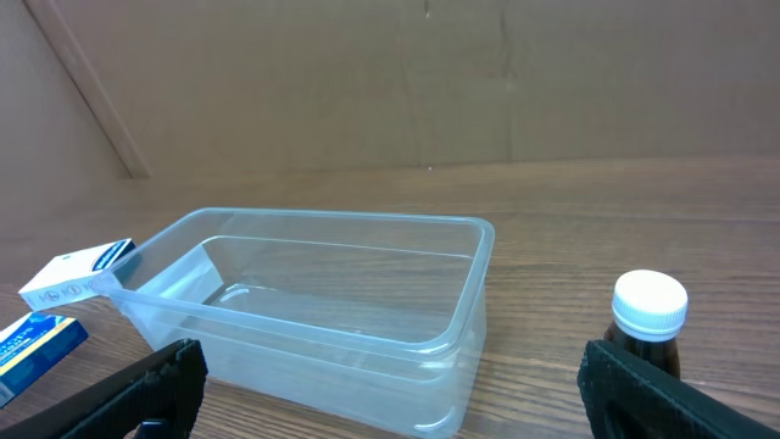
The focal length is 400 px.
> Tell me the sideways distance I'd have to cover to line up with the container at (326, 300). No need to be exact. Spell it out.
Left: six centimetres
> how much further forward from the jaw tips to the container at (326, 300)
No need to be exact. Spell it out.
Twenty-six centimetres
